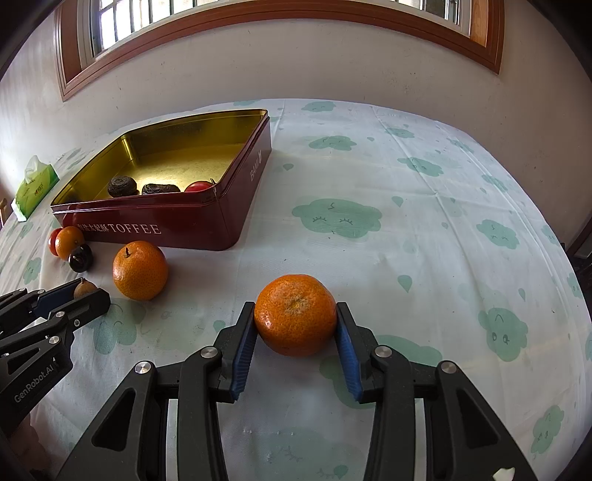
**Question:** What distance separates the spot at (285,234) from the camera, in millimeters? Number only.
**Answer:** 168

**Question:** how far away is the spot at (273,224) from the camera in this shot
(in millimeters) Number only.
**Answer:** 175

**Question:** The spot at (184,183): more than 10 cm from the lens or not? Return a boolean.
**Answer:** True

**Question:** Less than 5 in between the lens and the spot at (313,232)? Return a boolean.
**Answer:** False

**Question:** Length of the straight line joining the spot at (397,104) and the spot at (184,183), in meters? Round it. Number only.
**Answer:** 0.58

